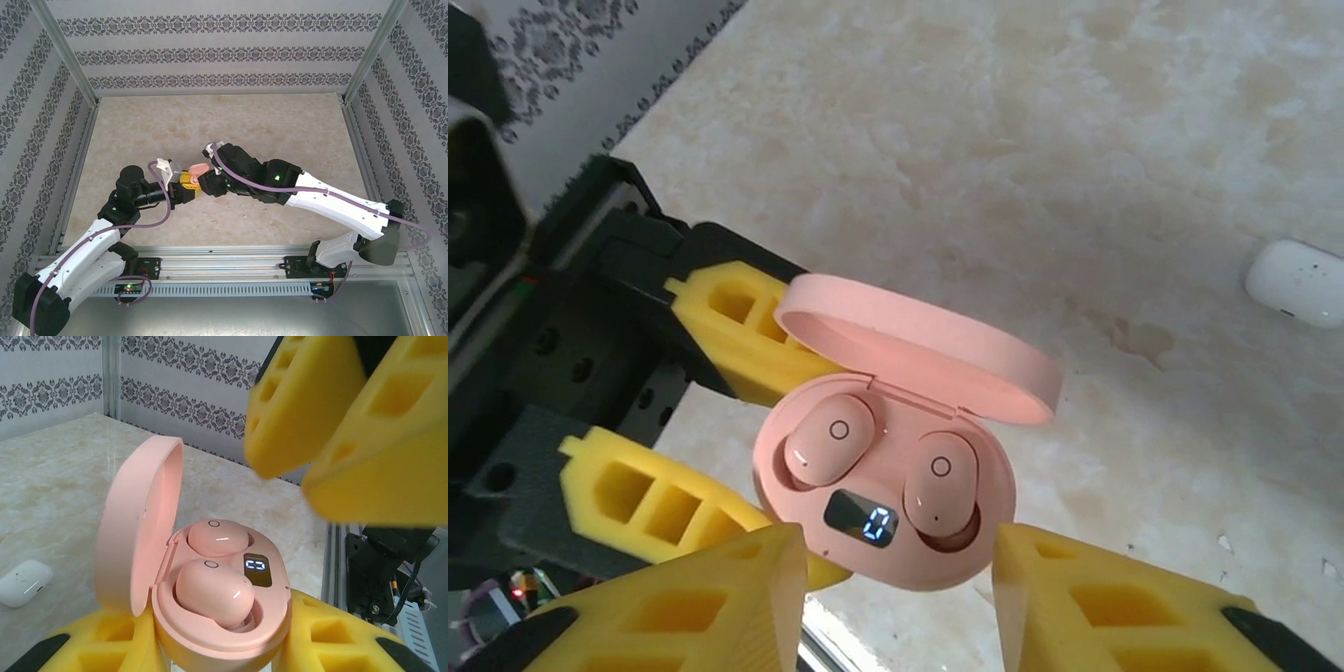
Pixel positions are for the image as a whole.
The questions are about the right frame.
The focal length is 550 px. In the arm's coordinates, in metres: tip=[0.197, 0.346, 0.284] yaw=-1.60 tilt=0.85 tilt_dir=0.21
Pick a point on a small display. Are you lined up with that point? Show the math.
Small display: at (863, 521)
Spot straight below the gripper: (925, 550)
Gap right in the image ≈ -0.012 m
Gap up in the image ≈ 0.007 m
Image right, in the arm's axes = (cos(yaw), sin(yaw)) = (cos(-1.60), sin(-1.60)) = (-0.029, -1.000)
Image up, in the arm's axes = (-sin(yaw), cos(yaw)) = (1.000, -0.029)
Move = gap right × image right + gap up × image up = -0.012 × (-0.029, -1.000) + 0.007 × (1.000, -0.029) = (0.007, 0.012) m
Target = tip + move = (0.197, 0.346) + (0.007, 0.012) = (0.204, 0.358) m
Length of the move = √(0.007² + 0.012²) = 0.014 m
Lined up (within 0.02 m)? 0.014 < 0.02, so yes
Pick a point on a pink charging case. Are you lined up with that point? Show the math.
Pink charging case: at (885, 555)
Spot straight below the gripper: (925, 550)
Gap right in the image ≈ -0.008 m
Gap up in the image ≈ 0.000 m
Image right, in the arm's axes = (cos(yaw), sin(yaw)) = (cos(-1.60), sin(-1.60)) = (-0.029, -1.000)
Image up, in the arm's axes = (-sin(yaw), cos(yaw)) = (1.000, -0.029)
Move = gap right × image right + gap up × image up = -0.008 × (-0.029, -1.000) + 0.000 × (1.000, -0.029) = (0.000, 0.008) m
Target = tip + move = (0.197, 0.346) + (0.000, 0.008) = (0.197, 0.354) m
Length of the move = √(0.000² + 0.008²) = 0.008 m
Lined up (within 0.02 m)? 0.008 < 0.02, so yes
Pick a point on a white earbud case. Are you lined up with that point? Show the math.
White earbud case: at (1295, 279)
Spot straight below the gripper: (925, 550)
Gap right in the image ≈ 0.185 m
Gap up in the image ≈ 0.155 m
Image right, in the arm's axes = (cos(yaw), sin(yaw)) = (cos(-1.60), sin(-1.60)) = (-0.029, -1.000)
Image up, in the arm's axes = (-sin(yaw), cos(yaw)) = (1.000, -0.029)
Move = gap right × image right + gap up × image up = 0.185 × (-0.029, -1.000) + 0.155 × (1.000, -0.029) = (0.150, -0.189) m
Target = tip + move = (0.197, 0.346) + (0.150, -0.189) = (0.347, 0.157) m
Length of the move = √(0.150² + (-0.189)²) = 0.241 m
Lined up (within 0.02 m)? 0.241 ≥ 0.02, so no
